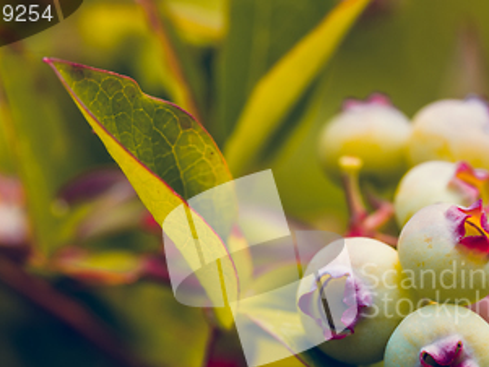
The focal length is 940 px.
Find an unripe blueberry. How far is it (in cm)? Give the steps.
Position in the image: (353, 299)
Edges: (345, 361), (359, 237)
Size in pixels = √((359 - 345)² + (361 - 237)²) = 125 px
True size ≈ 1.1 cm
Depth = focal length · true size / size in pixels = 940 · 1.1 / 125 = 8.3 cm
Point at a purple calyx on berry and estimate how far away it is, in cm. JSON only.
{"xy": [346, 301], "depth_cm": 8.1}
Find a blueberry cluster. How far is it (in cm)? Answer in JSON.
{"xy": [431, 263], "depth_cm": 8.1}
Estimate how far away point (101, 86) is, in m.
0.08
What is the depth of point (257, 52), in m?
0.11
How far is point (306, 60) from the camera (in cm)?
10.6
